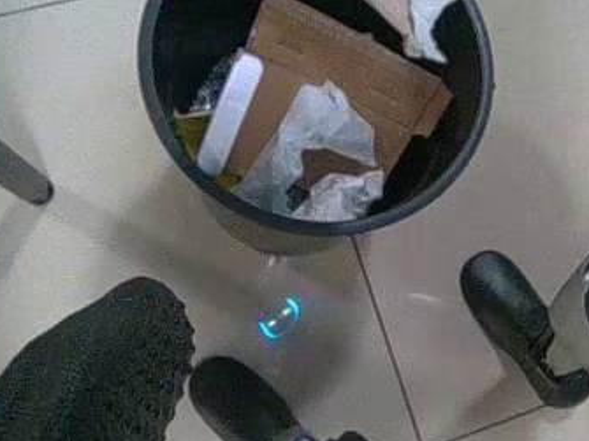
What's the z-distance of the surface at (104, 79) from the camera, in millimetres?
around 725 mm
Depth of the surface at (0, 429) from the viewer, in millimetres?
around 67 mm
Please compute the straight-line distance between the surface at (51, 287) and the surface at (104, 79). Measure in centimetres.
around 20.9 cm
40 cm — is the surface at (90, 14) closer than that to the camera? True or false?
false
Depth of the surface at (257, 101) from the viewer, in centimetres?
around 58.2 cm
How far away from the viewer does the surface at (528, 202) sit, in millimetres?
around 746 mm
